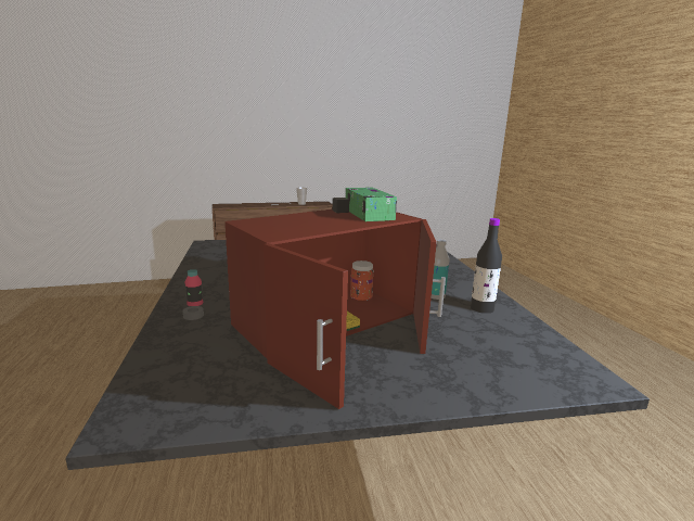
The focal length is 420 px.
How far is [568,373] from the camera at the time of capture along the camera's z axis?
1.043m

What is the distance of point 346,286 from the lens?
0.806 metres

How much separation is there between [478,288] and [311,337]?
67.7 cm

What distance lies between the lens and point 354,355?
1.095 m

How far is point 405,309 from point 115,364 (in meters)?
1.847

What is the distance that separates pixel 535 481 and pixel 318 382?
49.87 inches

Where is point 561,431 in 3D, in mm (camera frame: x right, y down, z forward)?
(990, 789, 1958)

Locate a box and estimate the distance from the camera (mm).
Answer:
(371, 204), 1183 mm

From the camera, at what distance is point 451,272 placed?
5.672 feet

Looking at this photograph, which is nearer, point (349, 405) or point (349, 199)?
point (349, 405)

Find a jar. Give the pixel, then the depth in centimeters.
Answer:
(361, 280), 138.2 centimeters

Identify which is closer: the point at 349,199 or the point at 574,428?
the point at 349,199

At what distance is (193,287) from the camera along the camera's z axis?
4.360 feet

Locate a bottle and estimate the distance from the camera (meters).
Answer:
[193, 289], 1.331 meters

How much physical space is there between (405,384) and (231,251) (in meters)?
0.566

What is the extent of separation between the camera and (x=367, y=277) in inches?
54.39

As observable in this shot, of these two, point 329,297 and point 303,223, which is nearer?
point 329,297

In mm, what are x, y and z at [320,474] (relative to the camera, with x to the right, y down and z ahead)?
(-105, 847, 1675)

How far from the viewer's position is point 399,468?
171.9cm

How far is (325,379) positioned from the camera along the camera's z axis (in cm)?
89.3
